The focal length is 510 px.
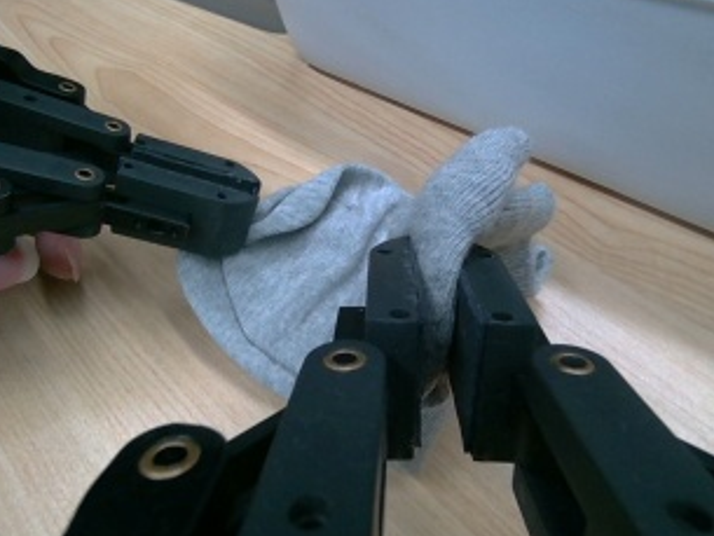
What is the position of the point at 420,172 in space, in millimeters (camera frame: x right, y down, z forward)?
(26, -39, 203)

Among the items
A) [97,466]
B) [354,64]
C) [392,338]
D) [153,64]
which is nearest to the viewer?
[392,338]

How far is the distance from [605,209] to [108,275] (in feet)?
0.615

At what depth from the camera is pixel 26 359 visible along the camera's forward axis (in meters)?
0.186

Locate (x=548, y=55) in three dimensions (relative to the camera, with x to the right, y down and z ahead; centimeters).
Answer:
(5.9, -6.6, 15.3)

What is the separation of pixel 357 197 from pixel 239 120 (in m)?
0.096

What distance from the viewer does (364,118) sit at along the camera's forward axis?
228 mm

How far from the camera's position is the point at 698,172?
0.481 ft

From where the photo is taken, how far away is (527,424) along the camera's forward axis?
2.82 inches

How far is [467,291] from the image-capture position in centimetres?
8.6

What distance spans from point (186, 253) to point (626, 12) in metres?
0.146

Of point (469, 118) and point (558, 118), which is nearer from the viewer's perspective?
point (558, 118)

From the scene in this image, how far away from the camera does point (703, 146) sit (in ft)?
0.458

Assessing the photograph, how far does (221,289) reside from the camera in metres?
0.169

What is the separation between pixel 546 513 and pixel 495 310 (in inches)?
1.15

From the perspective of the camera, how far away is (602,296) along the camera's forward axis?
15.9 cm

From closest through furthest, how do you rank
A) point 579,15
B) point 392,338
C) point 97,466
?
point 392,338 → point 579,15 → point 97,466

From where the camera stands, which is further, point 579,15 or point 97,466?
point 97,466

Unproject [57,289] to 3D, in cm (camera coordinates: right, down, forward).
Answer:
(-11.5, 0.8, 20.2)

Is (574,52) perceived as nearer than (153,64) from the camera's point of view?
Yes

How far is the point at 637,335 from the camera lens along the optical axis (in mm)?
150

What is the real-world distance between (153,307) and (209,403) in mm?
47

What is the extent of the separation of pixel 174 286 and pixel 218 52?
0.151 m
